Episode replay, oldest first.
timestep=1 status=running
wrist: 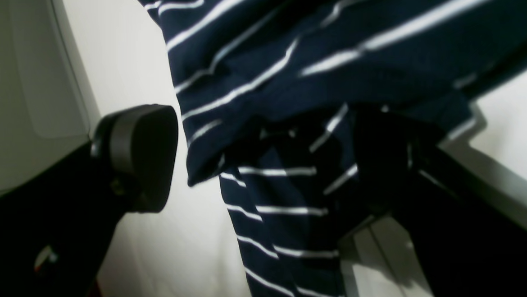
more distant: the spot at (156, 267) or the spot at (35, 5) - the spot at (35, 5)
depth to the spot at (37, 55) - 63.1 cm
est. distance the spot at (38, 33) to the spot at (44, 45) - 3.7 cm
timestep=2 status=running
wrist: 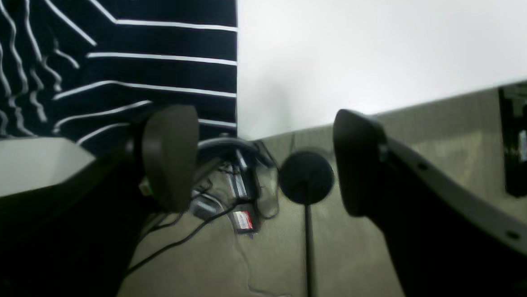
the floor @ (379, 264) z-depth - 102.5 cm
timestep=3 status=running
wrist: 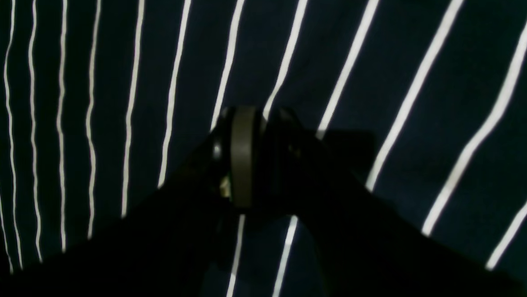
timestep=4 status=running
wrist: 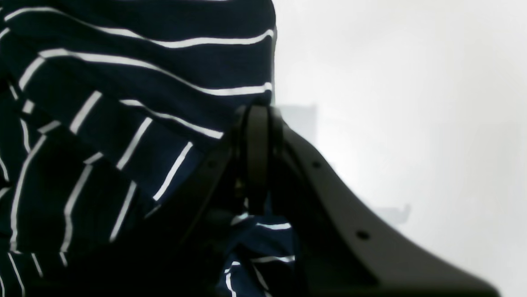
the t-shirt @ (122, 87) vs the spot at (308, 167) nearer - the spot at (308, 167)
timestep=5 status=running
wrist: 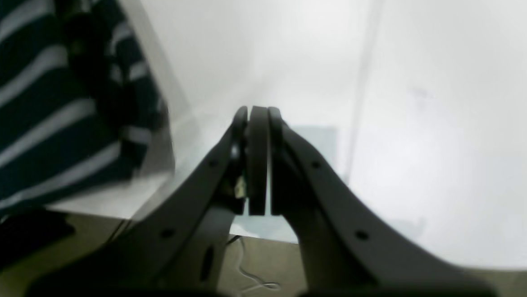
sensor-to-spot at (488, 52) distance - 13.7 cm
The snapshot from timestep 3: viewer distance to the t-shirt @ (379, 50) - 9.3 cm
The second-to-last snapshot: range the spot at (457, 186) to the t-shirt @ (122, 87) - 22.4 cm
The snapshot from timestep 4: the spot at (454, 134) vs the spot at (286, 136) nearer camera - the spot at (286, 136)
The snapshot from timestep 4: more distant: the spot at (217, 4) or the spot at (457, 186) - the spot at (457, 186)
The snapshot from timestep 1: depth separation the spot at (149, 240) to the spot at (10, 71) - 11.9 cm
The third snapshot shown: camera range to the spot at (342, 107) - 10.1 cm
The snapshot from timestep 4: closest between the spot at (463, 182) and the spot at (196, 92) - the spot at (196, 92)
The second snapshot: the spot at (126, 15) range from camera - 21.8 cm
